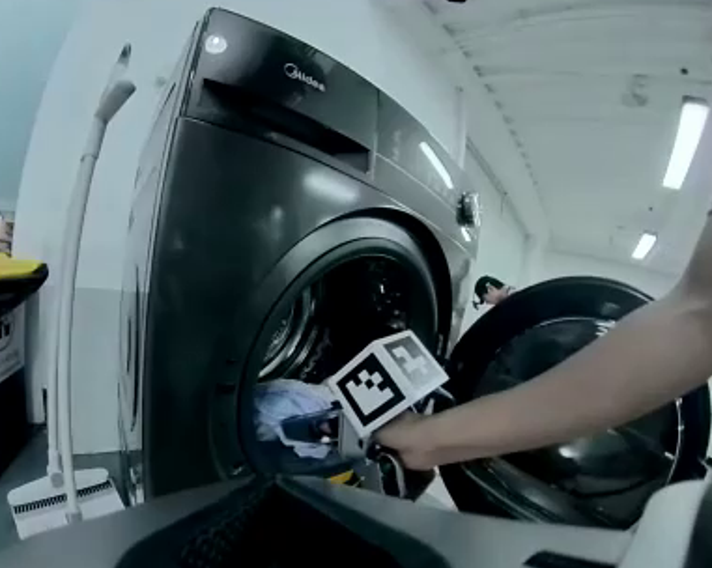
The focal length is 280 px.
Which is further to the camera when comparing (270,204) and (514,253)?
(514,253)

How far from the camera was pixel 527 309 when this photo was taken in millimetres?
460

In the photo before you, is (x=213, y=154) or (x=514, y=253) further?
(x=514, y=253)

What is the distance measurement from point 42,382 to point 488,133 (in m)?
3.666

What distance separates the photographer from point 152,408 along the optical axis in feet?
0.603

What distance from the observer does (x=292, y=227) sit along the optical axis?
0.262 meters

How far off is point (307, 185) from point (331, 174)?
0.107ft

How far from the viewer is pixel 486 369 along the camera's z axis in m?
0.483

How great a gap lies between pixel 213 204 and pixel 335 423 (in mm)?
242

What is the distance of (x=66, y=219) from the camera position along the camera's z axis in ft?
1.742

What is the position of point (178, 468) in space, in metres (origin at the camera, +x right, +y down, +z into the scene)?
(-0.169, 0.183, 0.204)

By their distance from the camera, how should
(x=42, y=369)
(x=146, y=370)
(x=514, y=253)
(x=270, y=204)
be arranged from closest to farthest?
(x=146, y=370) < (x=270, y=204) < (x=42, y=369) < (x=514, y=253)

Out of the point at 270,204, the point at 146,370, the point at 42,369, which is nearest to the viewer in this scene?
the point at 146,370

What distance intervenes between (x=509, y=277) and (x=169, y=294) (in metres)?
4.760

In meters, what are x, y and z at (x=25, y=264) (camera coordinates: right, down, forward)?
(-0.797, -0.098, 0.402)

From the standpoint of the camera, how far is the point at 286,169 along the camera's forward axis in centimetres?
25.0

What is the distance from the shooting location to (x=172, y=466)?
0.655 feet

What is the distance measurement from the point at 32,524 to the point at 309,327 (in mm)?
867

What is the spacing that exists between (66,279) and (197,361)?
29.6 centimetres

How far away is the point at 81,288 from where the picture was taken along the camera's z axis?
46.8cm

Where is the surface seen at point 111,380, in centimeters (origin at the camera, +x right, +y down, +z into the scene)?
(-63.3, 23.9, 52.6)

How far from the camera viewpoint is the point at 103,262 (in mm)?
618
